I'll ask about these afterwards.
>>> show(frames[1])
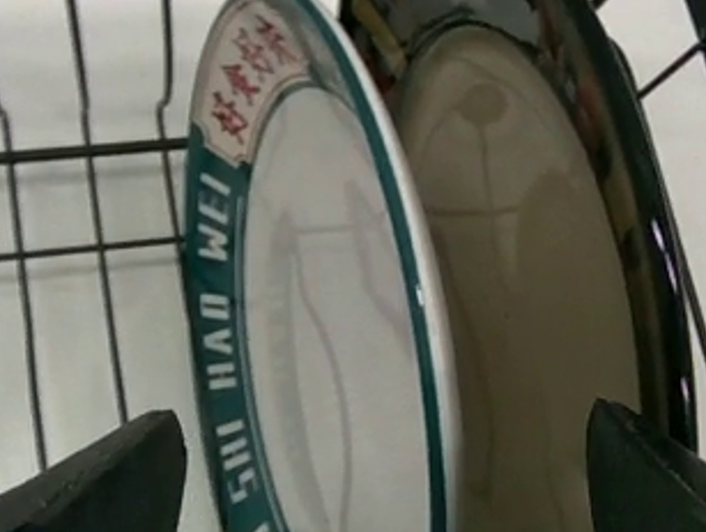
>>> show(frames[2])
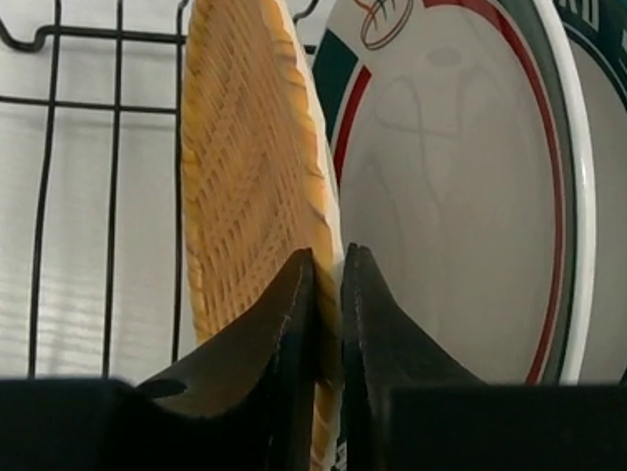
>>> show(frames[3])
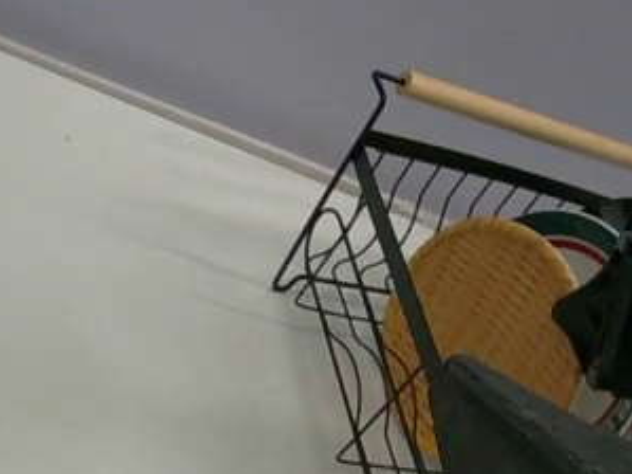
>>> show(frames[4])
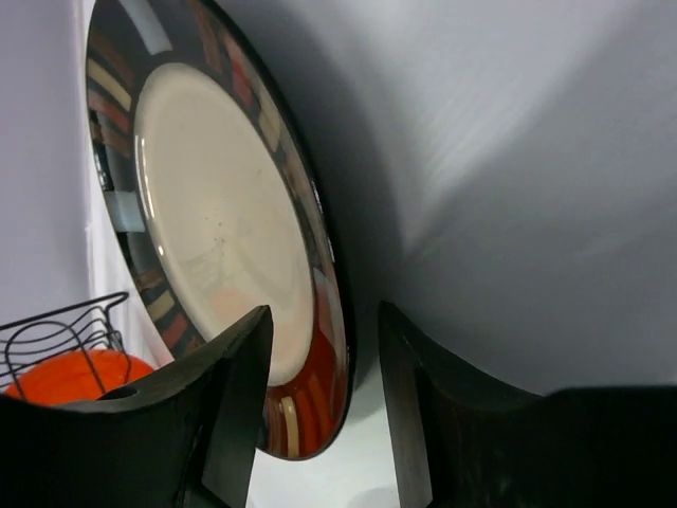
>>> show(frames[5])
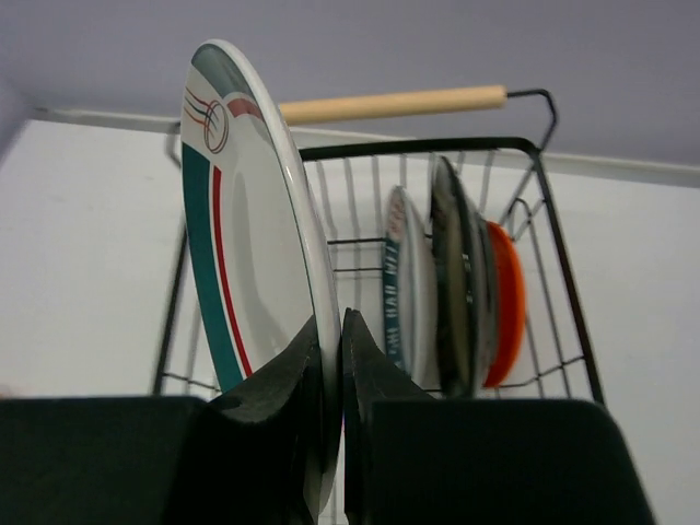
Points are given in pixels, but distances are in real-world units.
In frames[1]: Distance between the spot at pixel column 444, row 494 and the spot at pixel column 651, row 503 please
Estimated: 5 cm.
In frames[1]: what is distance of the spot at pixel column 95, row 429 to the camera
Roughly 32 cm from the viewpoint.
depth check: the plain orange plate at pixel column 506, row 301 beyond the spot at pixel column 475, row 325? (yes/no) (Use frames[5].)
yes
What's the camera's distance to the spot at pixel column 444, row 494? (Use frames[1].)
Roughly 15 cm from the viewpoint.
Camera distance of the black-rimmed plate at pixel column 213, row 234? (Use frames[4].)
It's 21 cm away.
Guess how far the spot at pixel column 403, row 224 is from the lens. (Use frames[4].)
13 cm from the camera.
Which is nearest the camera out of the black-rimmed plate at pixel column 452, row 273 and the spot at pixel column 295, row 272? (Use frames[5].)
The spot at pixel column 295, row 272 sits closer.
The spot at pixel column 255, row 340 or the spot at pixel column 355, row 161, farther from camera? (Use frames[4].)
The spot at pixel column 355, row 161 sits farther back.
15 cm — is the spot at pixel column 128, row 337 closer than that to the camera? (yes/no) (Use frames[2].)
no
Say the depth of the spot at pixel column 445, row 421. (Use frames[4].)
5 cm or so.
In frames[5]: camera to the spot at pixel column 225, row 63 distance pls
16 cm or so.
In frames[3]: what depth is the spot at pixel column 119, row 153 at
68 cm, roughly.
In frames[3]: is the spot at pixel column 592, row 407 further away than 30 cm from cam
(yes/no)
yes
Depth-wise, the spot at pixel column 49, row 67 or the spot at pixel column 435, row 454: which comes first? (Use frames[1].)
The spot at pixel column 435, row 454 sits closer.
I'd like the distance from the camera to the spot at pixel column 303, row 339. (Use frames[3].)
It's 64 cm away.
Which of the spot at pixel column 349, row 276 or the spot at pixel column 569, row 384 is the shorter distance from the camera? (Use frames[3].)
Going with the spot at pixel column 569, row 384.
